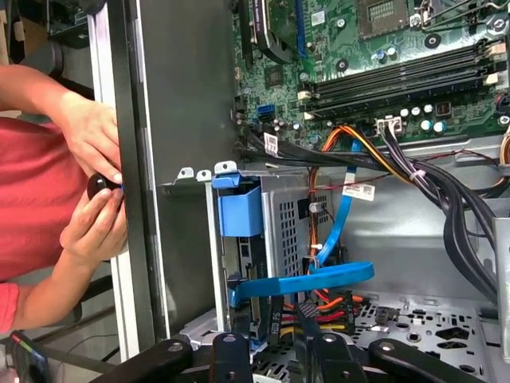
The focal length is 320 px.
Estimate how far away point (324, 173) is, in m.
0.287
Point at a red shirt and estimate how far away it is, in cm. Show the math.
Location: (43, 183)
Opposite edges: (43, 127), (43, 267)
Apparent size = 267 − 127 = 140 px
Real size ≈ 31.1 cm
Distance from the camera = focal length × real size ÷ apparent size = 320 × 31.1 ÷ 140 = 71.1 cm
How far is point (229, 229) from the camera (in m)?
0.203
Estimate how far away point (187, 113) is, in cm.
27.6
